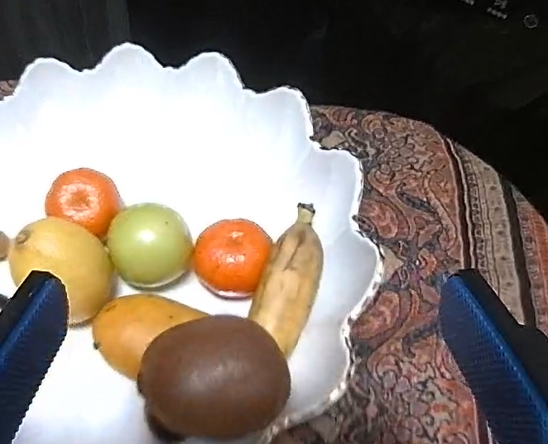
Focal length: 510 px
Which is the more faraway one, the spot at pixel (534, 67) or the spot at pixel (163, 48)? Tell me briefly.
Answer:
The spot at pixel (163, 48) is more distant.
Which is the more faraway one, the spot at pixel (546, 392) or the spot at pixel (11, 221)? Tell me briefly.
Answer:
The spot at pixel (11, 221) is more distant.
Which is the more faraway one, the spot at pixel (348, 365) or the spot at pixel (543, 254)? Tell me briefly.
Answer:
The spot at pixel (543, 254) is more distant.
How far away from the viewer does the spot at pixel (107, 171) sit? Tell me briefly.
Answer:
Close to 33.6 cm.
